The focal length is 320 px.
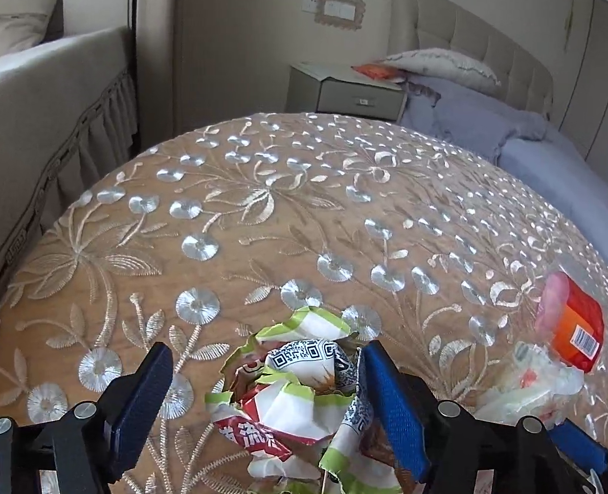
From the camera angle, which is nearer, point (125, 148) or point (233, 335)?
point (233, 335)

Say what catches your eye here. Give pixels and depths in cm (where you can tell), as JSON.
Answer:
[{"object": "bed", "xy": [544, 142]}, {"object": "nightstand", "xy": [344, 91], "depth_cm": 125.8}, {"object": "round table", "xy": [263, 194], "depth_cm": 25.0}]

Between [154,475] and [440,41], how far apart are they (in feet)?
6.638

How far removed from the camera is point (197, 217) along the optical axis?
0.214 metres

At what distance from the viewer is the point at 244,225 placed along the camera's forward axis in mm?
217

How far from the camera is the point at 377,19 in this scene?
134.0 cm

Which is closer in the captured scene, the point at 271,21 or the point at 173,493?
the point at 173,493

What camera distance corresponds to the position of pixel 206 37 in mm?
1162

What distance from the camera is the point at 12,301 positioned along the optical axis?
127 mm

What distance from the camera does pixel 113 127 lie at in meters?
0.539

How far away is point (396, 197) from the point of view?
0.291 m

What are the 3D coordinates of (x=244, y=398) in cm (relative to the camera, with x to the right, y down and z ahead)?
(-2.0, 5.2, 9.8)

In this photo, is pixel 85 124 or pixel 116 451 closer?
pixel 116 451

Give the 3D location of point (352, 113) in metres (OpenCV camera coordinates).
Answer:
(0.233, -0.606, 1.339)

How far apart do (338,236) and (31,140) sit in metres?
0.313

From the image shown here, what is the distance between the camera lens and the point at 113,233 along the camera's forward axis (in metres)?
0.186

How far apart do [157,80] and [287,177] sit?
754 mm

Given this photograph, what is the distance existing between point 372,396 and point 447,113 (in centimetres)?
137.2
